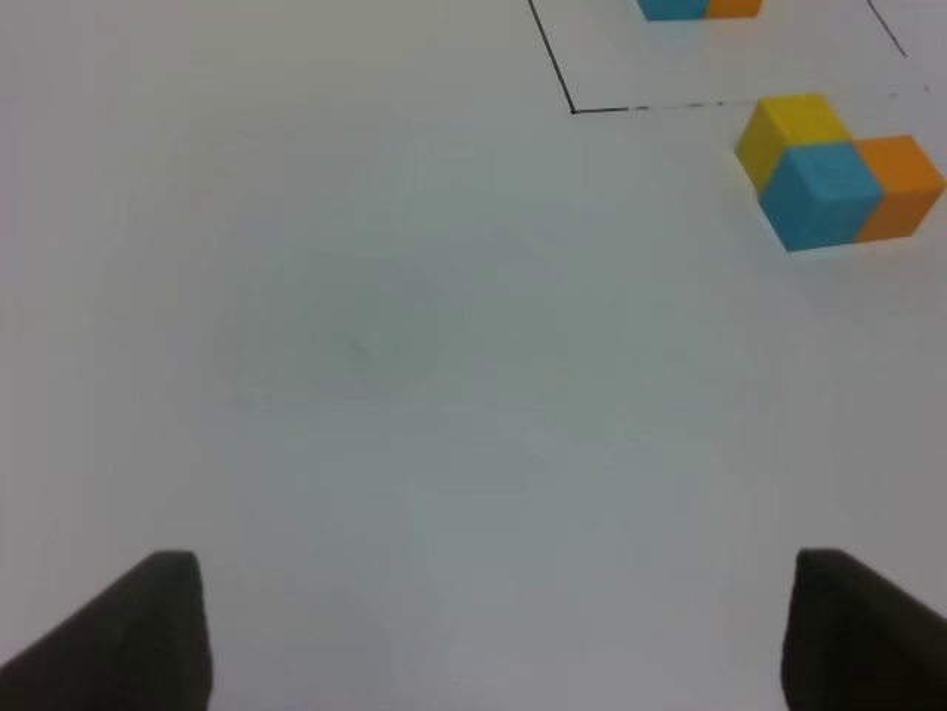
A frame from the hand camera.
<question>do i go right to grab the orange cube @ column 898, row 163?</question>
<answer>Yes.</answer>
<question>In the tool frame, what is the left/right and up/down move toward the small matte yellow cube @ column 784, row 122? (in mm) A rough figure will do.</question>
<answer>Right: 161 millimetres, up: 3 millimetres.</answer>
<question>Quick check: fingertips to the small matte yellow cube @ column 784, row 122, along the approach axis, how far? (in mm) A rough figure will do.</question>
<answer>393 millimetres.</answer>
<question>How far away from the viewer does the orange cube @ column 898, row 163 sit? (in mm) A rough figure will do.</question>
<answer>468 millimetres.</answer>
